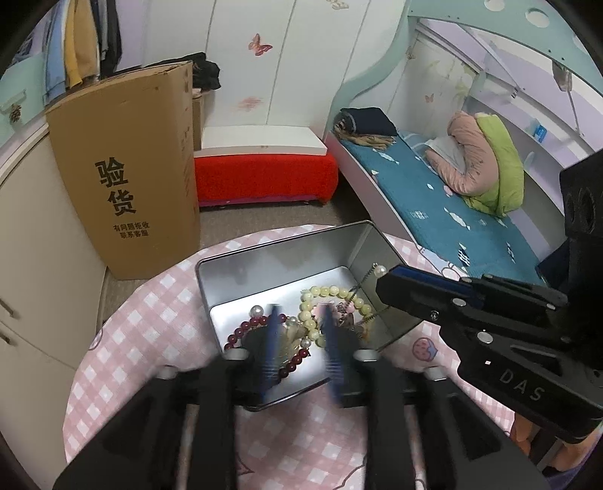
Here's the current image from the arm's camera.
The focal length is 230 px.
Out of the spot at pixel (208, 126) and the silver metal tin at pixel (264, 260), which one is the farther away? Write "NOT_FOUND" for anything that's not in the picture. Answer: The spot at pixel (208, 126)
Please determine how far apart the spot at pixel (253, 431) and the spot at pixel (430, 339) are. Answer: 7.5 inches
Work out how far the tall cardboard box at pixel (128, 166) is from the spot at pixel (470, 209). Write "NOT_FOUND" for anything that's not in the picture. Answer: 63.0 inches
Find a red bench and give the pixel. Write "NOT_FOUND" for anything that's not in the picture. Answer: (264, 177)
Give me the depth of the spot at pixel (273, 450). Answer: 4.9 inches
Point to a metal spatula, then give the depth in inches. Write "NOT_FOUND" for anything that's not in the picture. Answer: NOT_FOUND
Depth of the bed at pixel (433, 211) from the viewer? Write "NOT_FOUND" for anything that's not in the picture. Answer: 36.8 inches
